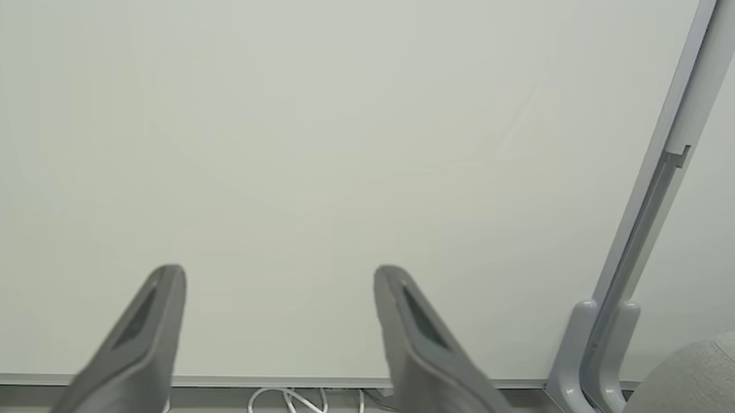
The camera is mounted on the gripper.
Q1. What's the z-distance of the point at (633, 3) from the camera? No need to be exact.
A1. The camera is 70 cm from the point at (633, 3).

Q2. i need the depth for the point at (699, 344)
No need to be exact.
A2. Approximately 61 cm.

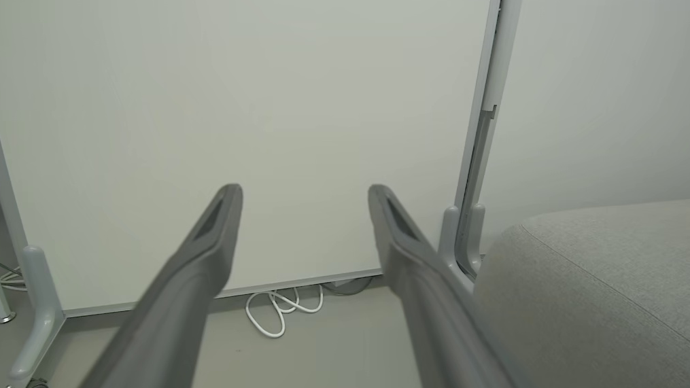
Q3. What's the z-distance of the point at (537, 59) from the camera? No need to be exact.
A3. The camera is 79 cm from the point at (537, 59).

Q4. i need the depth for the point at (586, 275)
No need to be exact.
A4. Approximately 49 cm.

